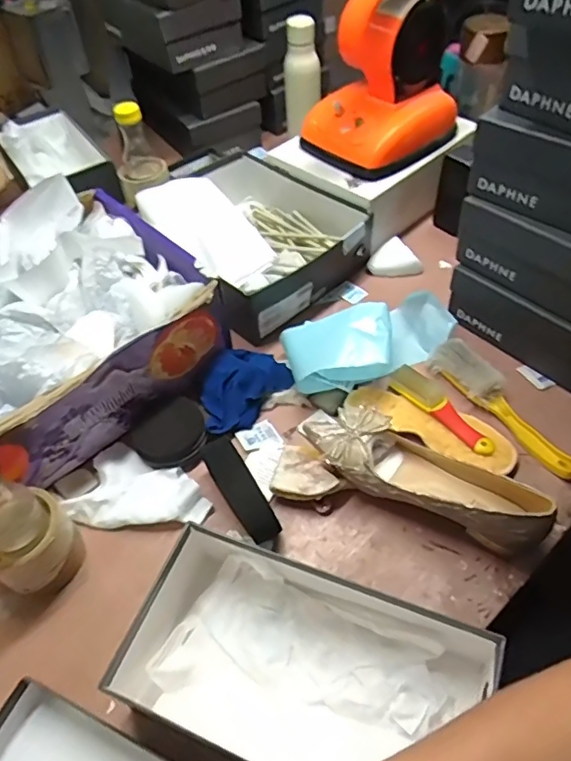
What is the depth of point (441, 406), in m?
0.659
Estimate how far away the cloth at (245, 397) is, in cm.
70.5
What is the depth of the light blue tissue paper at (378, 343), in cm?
71.9
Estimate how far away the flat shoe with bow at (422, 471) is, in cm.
59.6
